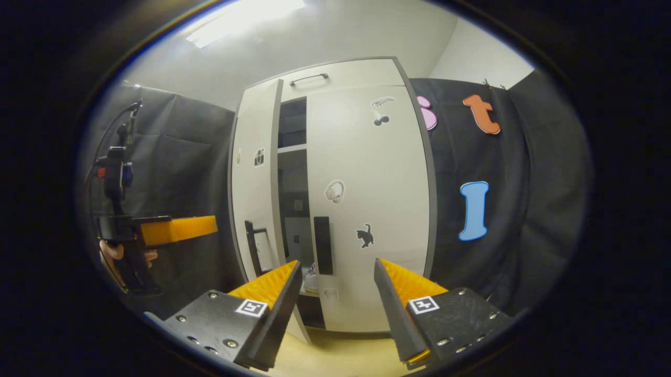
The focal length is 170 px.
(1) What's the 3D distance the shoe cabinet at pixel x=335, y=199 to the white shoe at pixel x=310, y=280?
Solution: Around 0.339 meters.
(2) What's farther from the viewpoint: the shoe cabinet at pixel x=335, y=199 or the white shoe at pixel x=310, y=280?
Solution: My answer is the white shoe.
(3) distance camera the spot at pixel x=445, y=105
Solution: About 0.562 meters.
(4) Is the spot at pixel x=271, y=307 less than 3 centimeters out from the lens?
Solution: No
